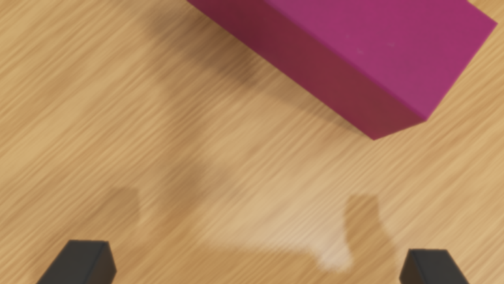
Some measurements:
**Question:** Compute the distance along the gripper's forward axis from the finger tips to the block. Answer in millimeters. A rough figure will do. Number only.
**Answer:** 26

**Question:** Along the direction of approach, how far does the spot at (114, 243) lie ahead of the tips? Answer in millimeters. A rough figure will do. Number only.
**Answer:** 29

**Question:** How far off are the gripper fingertips from the spot at (498, 278)? Answer in millimeters. A rough figure will do. Number only.
**Answer:** 97

**Question:** Horizontal alignment with the block requires moving which way, left or right?
**Answer:** right

**Question:** Is the target, the spot at (114, 243), left or right of where the fingers are?
**Answer:** left

